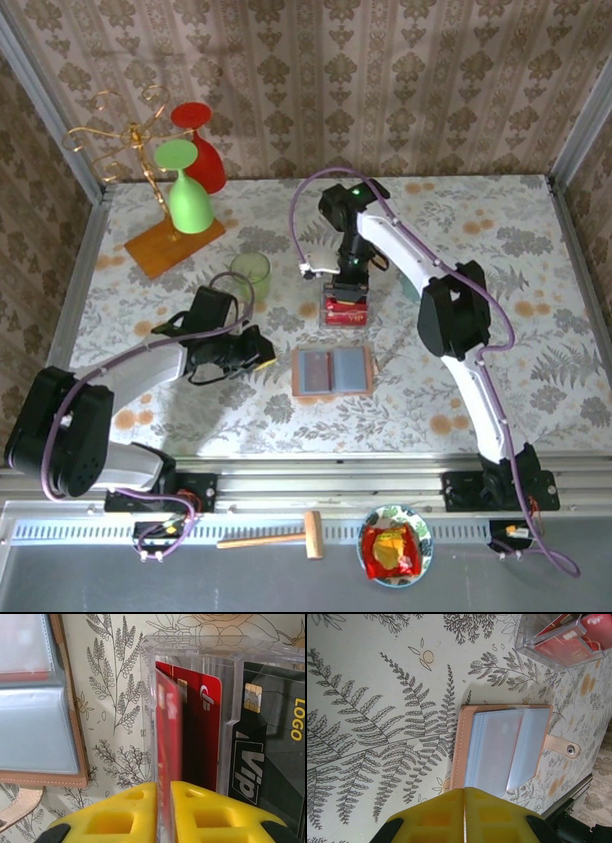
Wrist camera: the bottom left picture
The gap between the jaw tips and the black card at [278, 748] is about two inches.
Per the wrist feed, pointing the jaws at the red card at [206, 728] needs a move up.
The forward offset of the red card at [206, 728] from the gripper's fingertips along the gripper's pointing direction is one inch.
